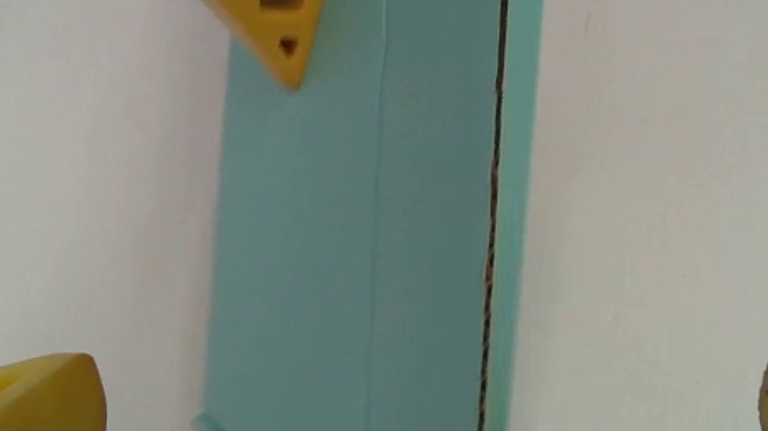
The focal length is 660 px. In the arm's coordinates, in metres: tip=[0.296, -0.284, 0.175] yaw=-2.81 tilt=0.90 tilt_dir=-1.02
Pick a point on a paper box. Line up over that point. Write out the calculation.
Paper box: pixel (311, 294)
Going straight down, the gripper lands at: (456, 391)
Gap right in the picture ≈ -0.041 m
Gap up in the picture ≈ 0.023 m
Picture right, in the arm's axes = (cos(yaw), sin(yaw)) = (cos(-2.81), sin(-2.81)) = (-0.946, -0.326)
Picture up, in the arm's axes = (-sin(yaw), cos(yaw)) = (0.326, -0.946)
Move = gap right * picture right + gap up * picture up = -0.041 * (-0.946, -0.326) + 0.023 * (0.326, -0.946) = (0.046, -0.008) m
New position = tip + move = (0.296, -0.284) + (0.046, -0.008) = (0.342, -0.292) m
Distance to move = sqrt(0.046^2 + (-0.008)^2) = 0.047 m
Lined up before moving (within 0.02 m)? 0.047 >= 0.02, so no
